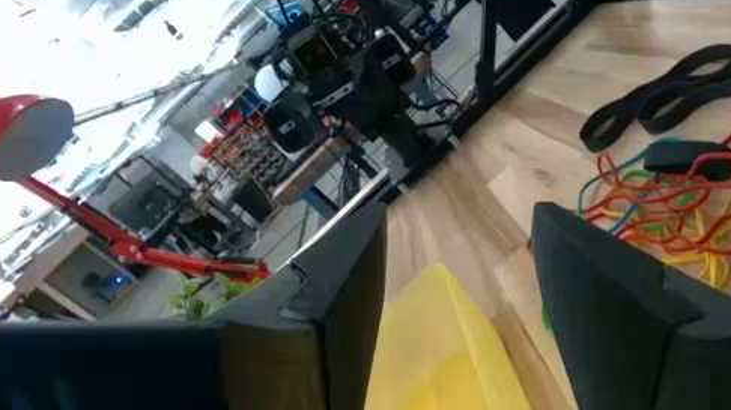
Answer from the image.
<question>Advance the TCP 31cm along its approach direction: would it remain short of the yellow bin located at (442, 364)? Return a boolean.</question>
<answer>false</answer>
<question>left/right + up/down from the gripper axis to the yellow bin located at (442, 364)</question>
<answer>right by 0.3cm and down by 24.1cm</answer>
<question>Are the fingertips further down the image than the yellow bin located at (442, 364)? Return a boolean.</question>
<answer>false</answer>
